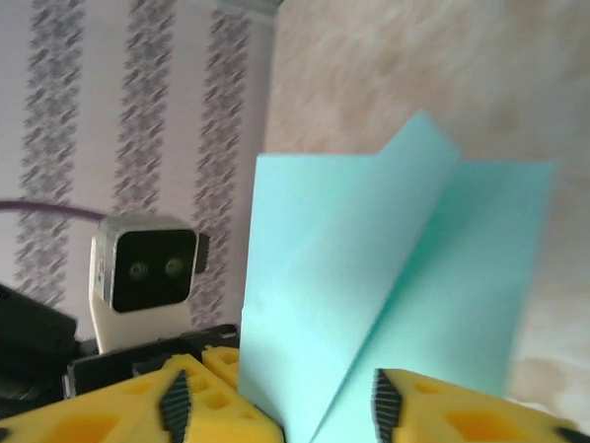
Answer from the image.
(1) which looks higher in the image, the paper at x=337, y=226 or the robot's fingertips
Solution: The paper at x=337, y=226.
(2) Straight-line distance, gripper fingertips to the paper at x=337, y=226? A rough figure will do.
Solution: 5 centimetres.
